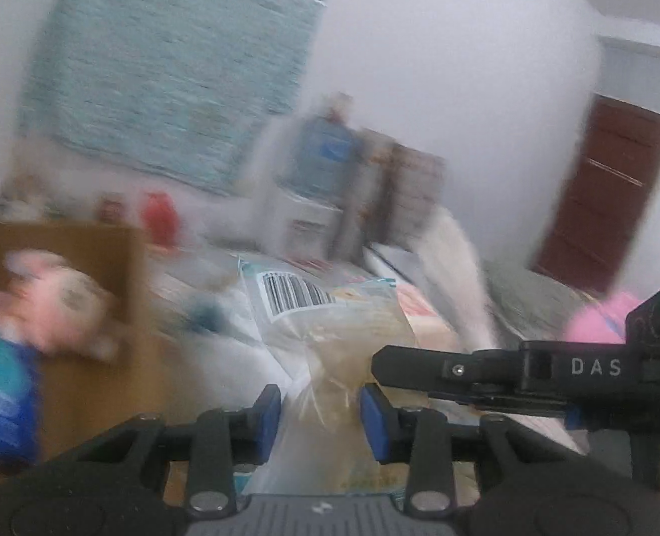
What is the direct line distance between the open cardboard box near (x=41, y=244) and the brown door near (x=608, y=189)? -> 3202 millimetres or so.
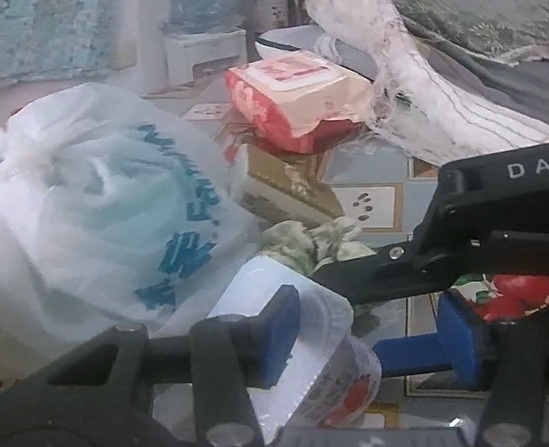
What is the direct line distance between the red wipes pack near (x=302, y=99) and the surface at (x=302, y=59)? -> 110 millimetres or so.
